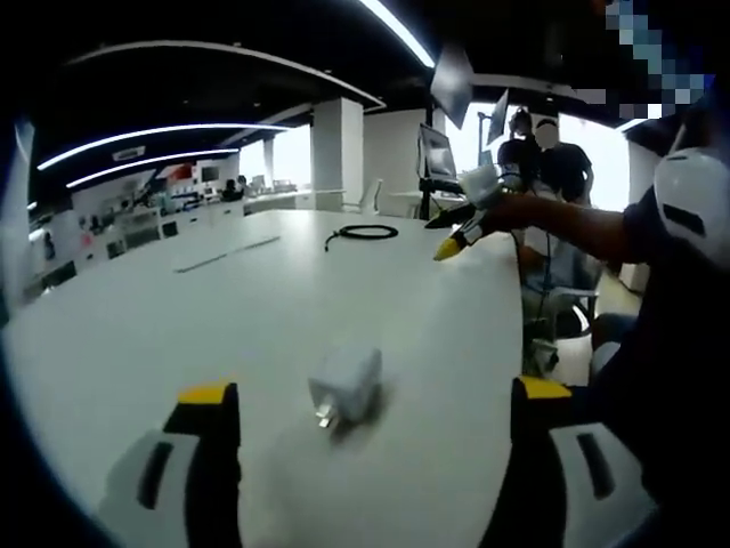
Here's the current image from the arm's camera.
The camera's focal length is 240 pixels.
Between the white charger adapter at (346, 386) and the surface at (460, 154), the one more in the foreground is the white charger adapter at (346, 386).
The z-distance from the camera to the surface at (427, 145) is eighty-six centimetres.
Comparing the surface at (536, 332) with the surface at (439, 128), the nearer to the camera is the surface at (536, 332).
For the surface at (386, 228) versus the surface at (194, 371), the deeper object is the surface at (386, 228).
